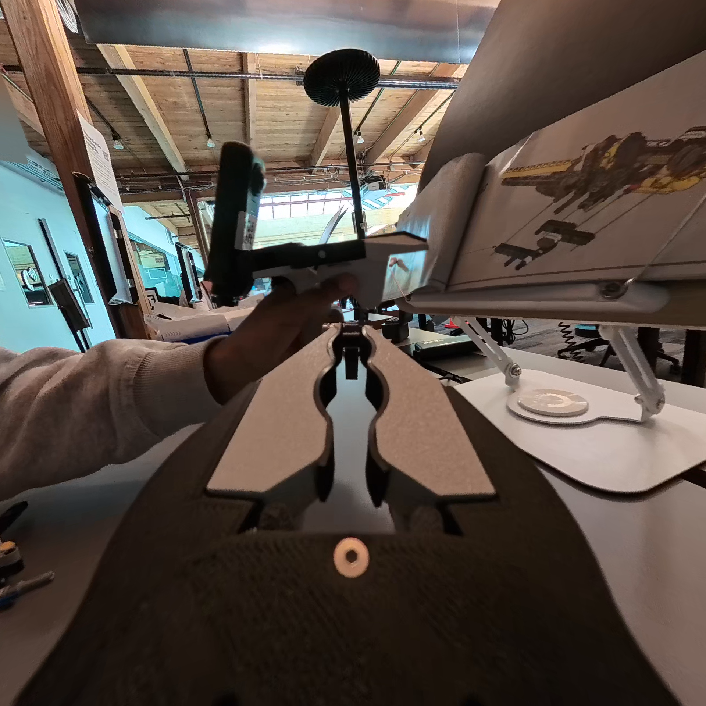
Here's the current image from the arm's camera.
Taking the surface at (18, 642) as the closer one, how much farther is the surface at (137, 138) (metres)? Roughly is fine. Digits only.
4.3
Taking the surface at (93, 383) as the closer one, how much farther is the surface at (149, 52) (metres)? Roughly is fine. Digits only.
2.8
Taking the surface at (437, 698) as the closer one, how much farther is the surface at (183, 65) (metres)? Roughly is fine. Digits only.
3.2
